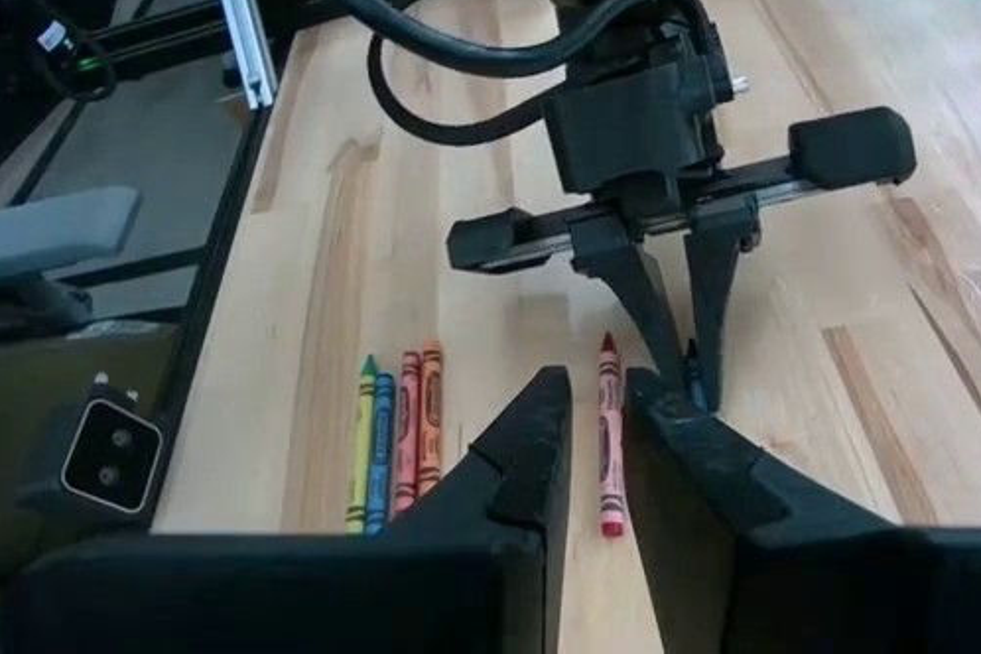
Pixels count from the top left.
- In a Ken Burns effect going from the red crayon at column 609, row 365 to the green-yellow crayon at column 355, row 517, does the view drift left or right?
- left
- From the camera's view, is the claim 'the orange crayon at column 434, row 355 is not left of the red crayon at column 609, row 365' mistaken?
- yes
- If you read the image row by row starting at the bottom edge, which of the orange crayon at column 434, row 355 or the green-yellow crayon at column 355, row 517 comes up first?
- the green-yellow crayon
